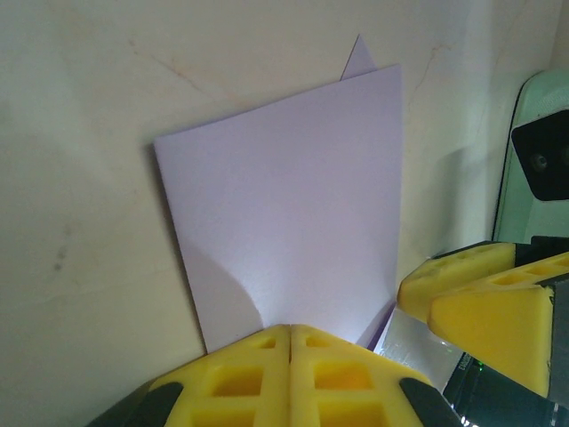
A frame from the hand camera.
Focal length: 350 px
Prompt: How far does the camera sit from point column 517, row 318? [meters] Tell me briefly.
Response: Looks like 0.113 m.

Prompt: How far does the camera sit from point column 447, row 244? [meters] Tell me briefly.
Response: Looks like 0.220 m.

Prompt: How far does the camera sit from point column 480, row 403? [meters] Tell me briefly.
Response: Looks like 0.332 m.

